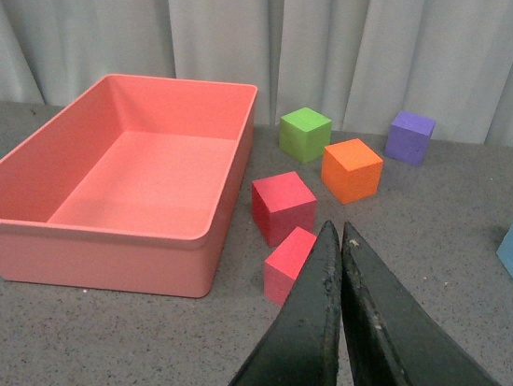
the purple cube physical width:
2.4 inches
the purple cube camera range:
23.3 inches
